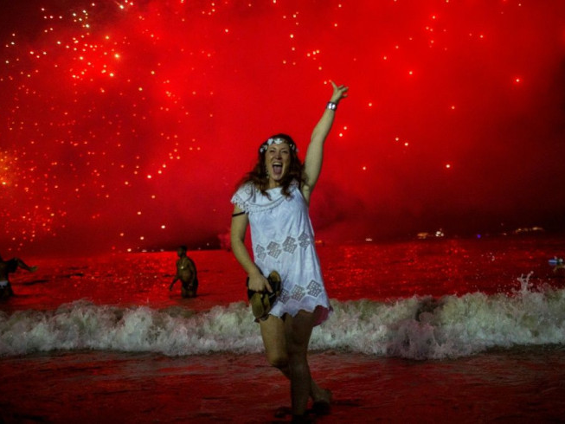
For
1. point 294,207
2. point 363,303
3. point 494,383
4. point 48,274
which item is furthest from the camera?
point 48,274

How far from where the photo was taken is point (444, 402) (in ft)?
13.9

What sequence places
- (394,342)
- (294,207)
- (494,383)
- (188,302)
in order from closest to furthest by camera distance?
1. (294,207)
2. (494,383)
3. (394,342)
4. (188,302)

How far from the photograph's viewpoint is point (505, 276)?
2360cm

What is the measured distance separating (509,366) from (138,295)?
15.5 m

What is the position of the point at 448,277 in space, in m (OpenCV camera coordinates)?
(7.91, 3.11, 23.77)

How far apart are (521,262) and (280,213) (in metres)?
34.1

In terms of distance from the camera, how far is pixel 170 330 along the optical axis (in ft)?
25.5

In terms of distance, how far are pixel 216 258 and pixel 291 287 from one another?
2588 inches

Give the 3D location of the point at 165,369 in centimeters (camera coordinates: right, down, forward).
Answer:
(-140, 189, 605)

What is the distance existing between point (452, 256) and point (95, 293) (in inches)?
1322

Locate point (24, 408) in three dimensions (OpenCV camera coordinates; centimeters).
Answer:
(-234, 179, 459)

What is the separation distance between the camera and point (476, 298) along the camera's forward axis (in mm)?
8652

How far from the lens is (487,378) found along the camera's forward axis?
16.3 ft

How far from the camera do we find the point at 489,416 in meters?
3.87

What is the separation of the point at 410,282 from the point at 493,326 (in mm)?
15040

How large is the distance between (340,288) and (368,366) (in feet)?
47.0

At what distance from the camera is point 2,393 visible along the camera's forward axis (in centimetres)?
512

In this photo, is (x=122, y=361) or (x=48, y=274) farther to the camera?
(x=48, y=274)

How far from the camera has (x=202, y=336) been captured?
25.2 feet

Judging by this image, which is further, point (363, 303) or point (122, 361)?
point (363, 303)

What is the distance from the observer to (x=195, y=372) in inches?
228

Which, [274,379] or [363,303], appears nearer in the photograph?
[274,379]
